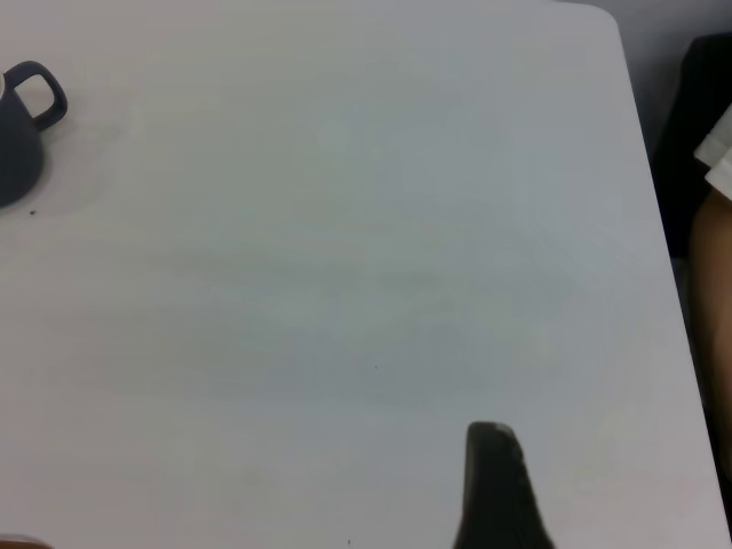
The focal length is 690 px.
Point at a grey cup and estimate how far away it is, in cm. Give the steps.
Location: (17, 137)
Edge pixels: (33, 61), (33, 187)
Apparent size = 187 - 61 = 126 px
Real size ≈ 9.6 cm
Distance from the camera = focal length · real size / apparent size = 690 · 9.6 / 126 = 52.6 cm
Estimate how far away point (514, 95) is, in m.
0.649
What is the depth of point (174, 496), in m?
0.446
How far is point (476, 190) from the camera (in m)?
0.589
